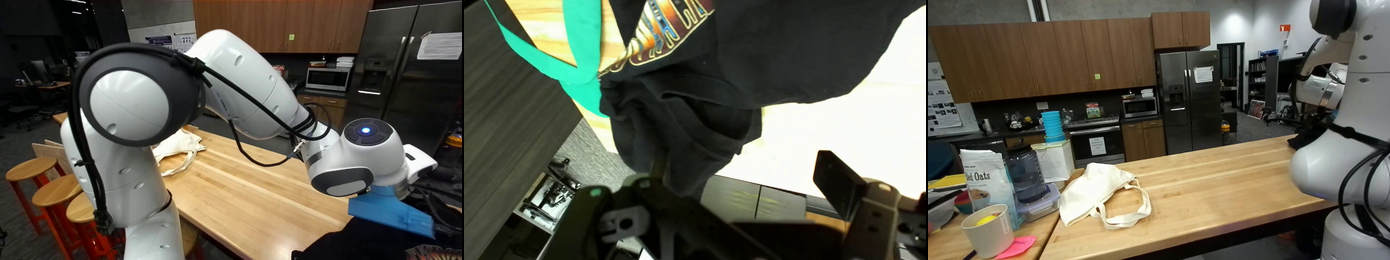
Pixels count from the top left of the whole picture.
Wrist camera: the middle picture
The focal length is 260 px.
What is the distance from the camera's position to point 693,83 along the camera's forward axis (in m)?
0.259

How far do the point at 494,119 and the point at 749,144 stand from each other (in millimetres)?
570

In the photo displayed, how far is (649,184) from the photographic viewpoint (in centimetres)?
11.2

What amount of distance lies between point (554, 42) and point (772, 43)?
0.323 m

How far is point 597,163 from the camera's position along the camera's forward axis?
140.77 inches

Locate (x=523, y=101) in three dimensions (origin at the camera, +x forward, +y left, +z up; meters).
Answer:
(0.657, 0.426, 0.070)

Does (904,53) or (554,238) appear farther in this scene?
(904,53)

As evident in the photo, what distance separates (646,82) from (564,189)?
517.1cm

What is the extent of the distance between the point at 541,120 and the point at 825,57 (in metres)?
0.707

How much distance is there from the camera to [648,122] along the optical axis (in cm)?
28.4

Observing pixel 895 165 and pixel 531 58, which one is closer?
pixel 895 165

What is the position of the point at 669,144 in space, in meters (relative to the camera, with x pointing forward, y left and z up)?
(0.293, 0.028, -0.017)

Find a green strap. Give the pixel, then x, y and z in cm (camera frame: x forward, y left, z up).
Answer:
(583,32), at (33.8, 14.3, 12.4)

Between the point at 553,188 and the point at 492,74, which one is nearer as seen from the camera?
the point at 492,74

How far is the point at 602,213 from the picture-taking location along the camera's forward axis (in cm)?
9.6

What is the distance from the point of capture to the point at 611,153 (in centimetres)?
315.2

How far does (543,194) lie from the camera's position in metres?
4.488

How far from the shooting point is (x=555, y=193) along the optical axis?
15.184 ft
